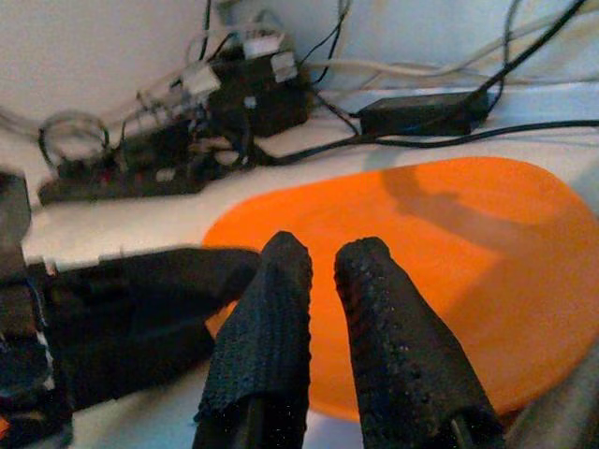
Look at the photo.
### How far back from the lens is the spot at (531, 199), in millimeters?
Around 225 millimeters.

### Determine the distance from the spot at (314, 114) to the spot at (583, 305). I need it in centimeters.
Around 47.6 centimeters.

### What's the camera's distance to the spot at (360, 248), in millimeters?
Around 93 millimeters.

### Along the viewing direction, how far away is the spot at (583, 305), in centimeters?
Around 14.8 centimeters.

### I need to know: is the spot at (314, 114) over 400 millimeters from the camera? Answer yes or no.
Yes.

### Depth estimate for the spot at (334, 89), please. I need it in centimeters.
Around 54.3 centimeters.

